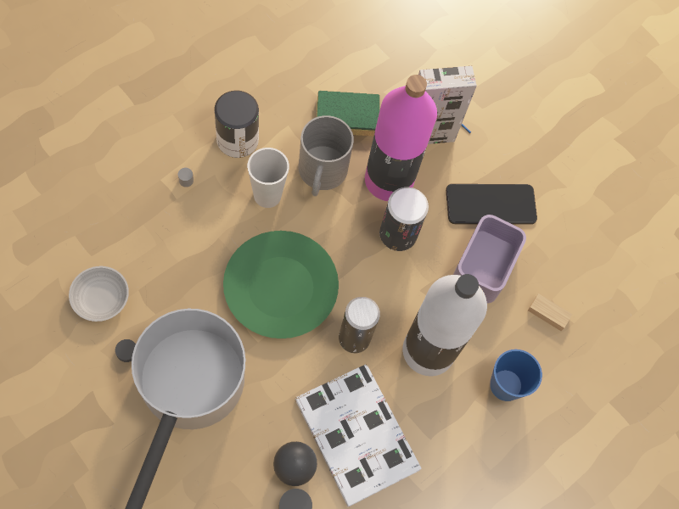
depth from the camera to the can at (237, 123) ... 1.57 m
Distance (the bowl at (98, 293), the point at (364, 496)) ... 0.54 m
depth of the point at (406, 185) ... 1.61 m
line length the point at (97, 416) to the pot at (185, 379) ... 0.15 m
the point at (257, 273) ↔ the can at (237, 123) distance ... 0.25 m
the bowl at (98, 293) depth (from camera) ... 1.55 m
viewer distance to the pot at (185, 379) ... 1.51 m
